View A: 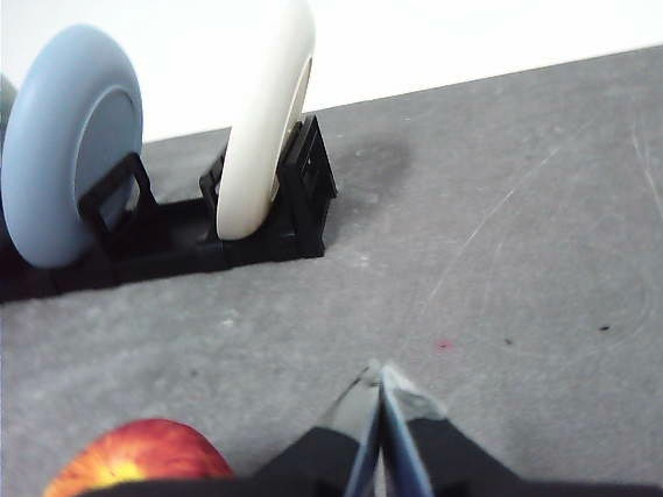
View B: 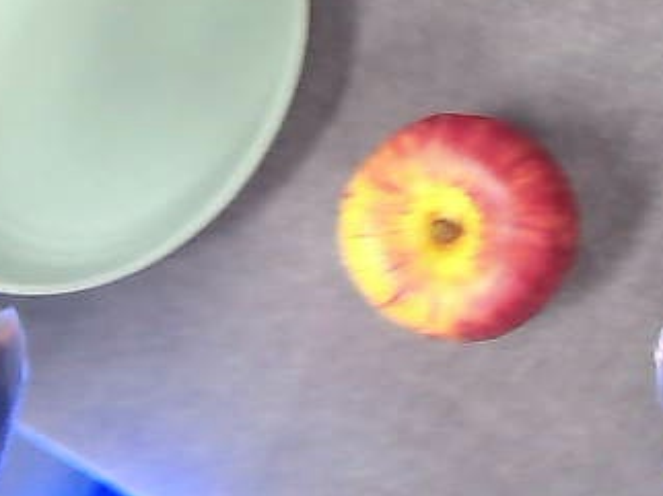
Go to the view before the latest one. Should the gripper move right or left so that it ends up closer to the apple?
left

